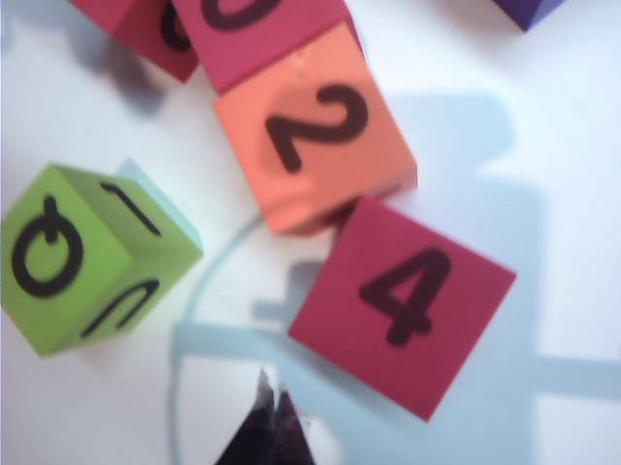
The green block at (93, 252) is approximately 7.1 cm in width.
The purple block at (527, 14) has a depth from the camera of 16.2 cm.
The green block at (93, 252) is at a depth of 15.4 cm.
